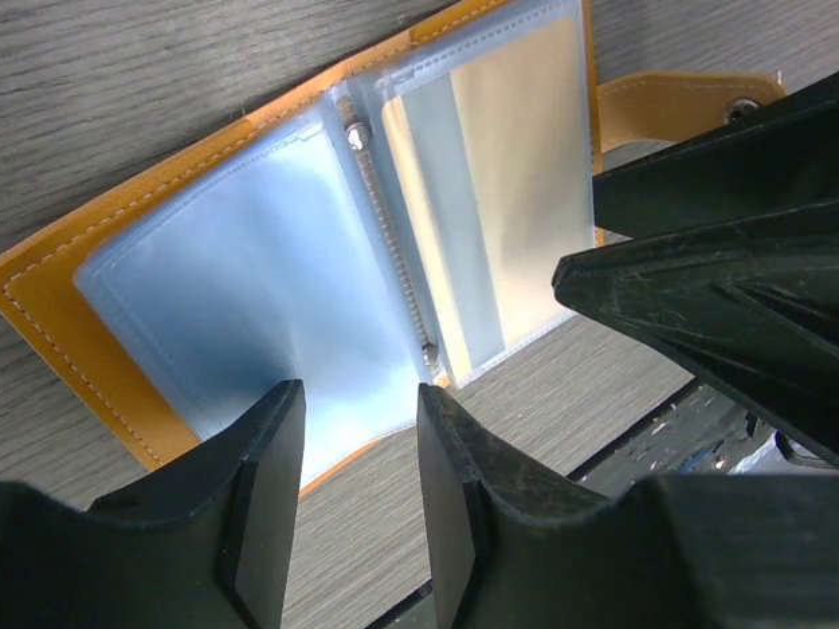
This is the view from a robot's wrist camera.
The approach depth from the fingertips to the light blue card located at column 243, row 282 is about 0.8 cm.
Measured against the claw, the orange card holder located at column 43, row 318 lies left.
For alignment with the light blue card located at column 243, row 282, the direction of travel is left.
